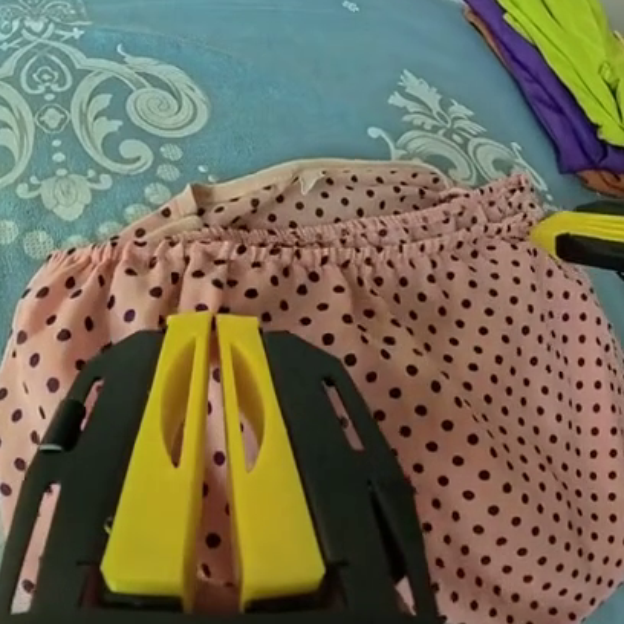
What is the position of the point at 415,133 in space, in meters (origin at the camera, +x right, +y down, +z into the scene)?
(0.111, -0.181, 0.423)

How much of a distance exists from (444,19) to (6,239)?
737mm

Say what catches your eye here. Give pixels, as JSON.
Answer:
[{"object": "pink polka dot short sleeve", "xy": [453, 396]}]

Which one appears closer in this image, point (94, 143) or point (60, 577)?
point (60, 577)

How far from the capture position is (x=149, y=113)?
0.304 meters

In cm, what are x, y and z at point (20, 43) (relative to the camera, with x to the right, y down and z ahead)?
(-25.1, -25.6, 28.8)

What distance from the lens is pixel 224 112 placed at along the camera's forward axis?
1.092 feet

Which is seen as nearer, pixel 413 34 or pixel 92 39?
pixel 92 39

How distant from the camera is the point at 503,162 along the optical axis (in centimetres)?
47.8

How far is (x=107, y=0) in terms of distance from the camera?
0.349 metres

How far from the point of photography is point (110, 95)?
29.9 cm

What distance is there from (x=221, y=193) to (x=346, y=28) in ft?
1.157

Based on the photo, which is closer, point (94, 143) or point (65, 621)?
point (65, 621)

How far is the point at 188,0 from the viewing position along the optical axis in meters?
0.390

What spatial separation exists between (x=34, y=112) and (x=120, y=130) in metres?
0.073

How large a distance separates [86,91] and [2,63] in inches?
3.67

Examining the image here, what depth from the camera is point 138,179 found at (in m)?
0.276

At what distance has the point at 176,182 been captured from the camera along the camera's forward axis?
0.287 m
